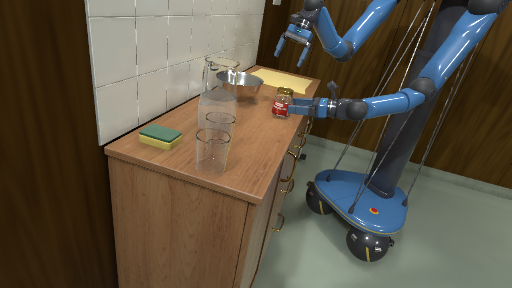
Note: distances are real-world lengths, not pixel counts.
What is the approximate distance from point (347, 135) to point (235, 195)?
2.22 metres

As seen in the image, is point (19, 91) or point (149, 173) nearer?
point (19, 91)

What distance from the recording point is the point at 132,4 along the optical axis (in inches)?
27.31

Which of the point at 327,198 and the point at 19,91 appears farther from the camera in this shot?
the point at 327,198

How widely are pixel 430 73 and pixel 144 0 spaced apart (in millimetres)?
1009

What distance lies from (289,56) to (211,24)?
154.4 centimetres

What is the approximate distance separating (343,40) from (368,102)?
1.597 feet

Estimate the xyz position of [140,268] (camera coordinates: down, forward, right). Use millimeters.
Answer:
(388, 901, -360)

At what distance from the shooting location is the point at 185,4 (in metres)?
0.91

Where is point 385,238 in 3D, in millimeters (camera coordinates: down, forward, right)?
(490, 1497, 671)

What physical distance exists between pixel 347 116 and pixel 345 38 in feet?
1.69

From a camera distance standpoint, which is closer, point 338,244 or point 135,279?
point 135,279

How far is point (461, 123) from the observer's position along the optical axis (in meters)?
2.36

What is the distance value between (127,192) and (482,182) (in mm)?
2860

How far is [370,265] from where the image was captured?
5.166ft

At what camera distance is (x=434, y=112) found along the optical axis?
238.6 centimetres

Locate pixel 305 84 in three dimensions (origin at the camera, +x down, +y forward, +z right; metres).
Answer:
(-0.328, 1.594, 0.273)

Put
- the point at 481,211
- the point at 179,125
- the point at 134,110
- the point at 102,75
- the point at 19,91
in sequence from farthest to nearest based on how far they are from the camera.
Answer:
the point at 481,211
the point at 179,125
the point at 134,110
the point at 102,75
the point at 19,91

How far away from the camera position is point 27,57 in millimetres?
502

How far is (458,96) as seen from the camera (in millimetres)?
2289

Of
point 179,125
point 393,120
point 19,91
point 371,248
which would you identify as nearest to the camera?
point 19,91

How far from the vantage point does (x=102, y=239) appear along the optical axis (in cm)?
84.6

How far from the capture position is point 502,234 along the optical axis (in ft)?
6.62
